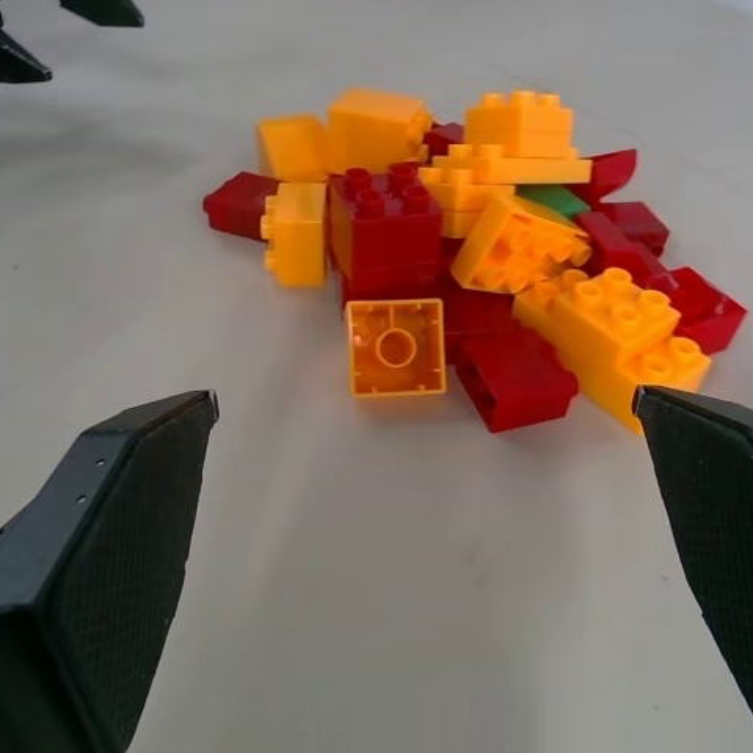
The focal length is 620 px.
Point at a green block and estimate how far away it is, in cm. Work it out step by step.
Location: (554, 196)
Edge pixels: (527, 185), (587, 211)
Span in the image = √((587 − 527)² + (211 − 185)²) = 65 px
True span ≈ 2.5 cm
Depth = focal length × true span / span in the image = 620 × 2.5 / 65 = 23.8 cm
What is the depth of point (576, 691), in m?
0.141
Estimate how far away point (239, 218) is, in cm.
26.1
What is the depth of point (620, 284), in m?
0.203
